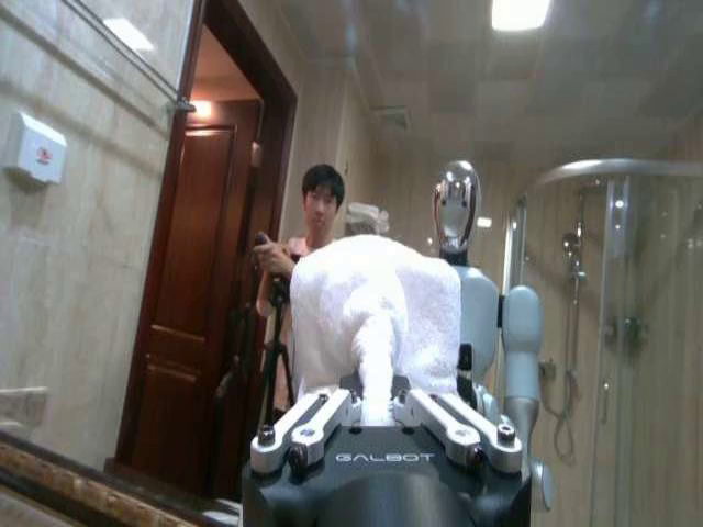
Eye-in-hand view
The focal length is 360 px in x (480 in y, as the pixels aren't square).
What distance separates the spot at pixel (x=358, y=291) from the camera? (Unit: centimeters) 19.4 cm.
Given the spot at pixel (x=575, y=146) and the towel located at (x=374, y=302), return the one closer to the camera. The towel located at (x=374, y=302).
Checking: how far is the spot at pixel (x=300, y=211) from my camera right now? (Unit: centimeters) 196.9 cm.
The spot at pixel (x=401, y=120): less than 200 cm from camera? Nope.
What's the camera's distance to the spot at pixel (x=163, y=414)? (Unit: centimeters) 184.5 cm.
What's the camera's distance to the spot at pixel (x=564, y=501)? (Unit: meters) 1.977 m.
